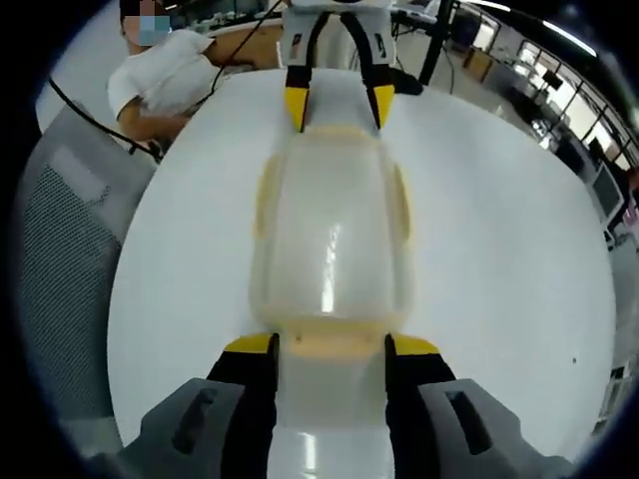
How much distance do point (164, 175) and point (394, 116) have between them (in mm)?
290

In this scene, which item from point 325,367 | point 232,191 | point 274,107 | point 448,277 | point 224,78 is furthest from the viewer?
point 224,78

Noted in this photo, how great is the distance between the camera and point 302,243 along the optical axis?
6.00 inches

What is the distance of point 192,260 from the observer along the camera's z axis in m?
0.143

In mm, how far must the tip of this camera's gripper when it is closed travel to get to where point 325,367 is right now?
29

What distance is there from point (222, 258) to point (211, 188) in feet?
0.243

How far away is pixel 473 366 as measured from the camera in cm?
11.7

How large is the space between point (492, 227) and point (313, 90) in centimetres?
28.9

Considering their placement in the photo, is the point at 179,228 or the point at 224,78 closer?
the point at 179,228

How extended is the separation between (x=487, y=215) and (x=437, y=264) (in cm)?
9.6

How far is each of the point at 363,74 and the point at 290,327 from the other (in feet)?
0.734

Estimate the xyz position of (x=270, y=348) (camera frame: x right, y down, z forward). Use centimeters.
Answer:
(-2.7, 4.8, 8.6)

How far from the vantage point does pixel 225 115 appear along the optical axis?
220 millimetres

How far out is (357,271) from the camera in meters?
0.146

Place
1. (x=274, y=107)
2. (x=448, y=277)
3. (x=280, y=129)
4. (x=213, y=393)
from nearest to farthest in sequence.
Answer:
(x=213, y=393) → (x=448, y=277) → (x=280, y=129) → (x=274, y=107)

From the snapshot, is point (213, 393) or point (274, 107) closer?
point (213, 393)

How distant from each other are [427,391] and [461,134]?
314mm

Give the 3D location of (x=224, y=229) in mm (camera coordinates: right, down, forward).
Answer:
(-83, -11, 155)

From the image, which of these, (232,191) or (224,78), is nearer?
(232,191)

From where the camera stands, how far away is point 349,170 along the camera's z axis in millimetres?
182

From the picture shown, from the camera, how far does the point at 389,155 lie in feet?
0.638

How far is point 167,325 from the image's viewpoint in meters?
0.121

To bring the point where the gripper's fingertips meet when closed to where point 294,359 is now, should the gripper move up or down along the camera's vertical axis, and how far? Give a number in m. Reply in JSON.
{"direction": "down", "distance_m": 0.020}

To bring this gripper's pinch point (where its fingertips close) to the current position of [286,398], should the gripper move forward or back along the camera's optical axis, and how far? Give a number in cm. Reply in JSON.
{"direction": "back", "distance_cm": 1.8}

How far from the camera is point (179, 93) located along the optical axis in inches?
18.26

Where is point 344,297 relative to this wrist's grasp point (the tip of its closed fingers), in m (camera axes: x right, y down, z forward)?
(0.000, -0.019, 0.011)

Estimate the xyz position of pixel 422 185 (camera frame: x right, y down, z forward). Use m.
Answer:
(0.089, -0.055, 0.181)
